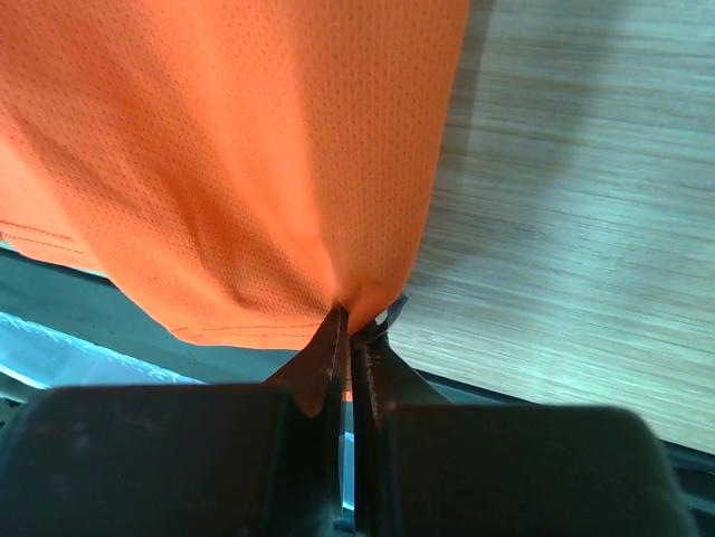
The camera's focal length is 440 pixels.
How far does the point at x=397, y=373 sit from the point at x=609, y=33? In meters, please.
0.069 metres
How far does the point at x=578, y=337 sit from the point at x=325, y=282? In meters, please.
0.073 metres
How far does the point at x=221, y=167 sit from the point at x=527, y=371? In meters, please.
0.117 metres
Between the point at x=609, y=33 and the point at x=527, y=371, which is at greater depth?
the point at x=527, y=371
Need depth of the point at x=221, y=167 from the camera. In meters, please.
0.110 metres
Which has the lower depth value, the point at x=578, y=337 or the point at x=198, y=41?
the point at x=198, y=41
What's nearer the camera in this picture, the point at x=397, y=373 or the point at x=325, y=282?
the point at x=397, y=373
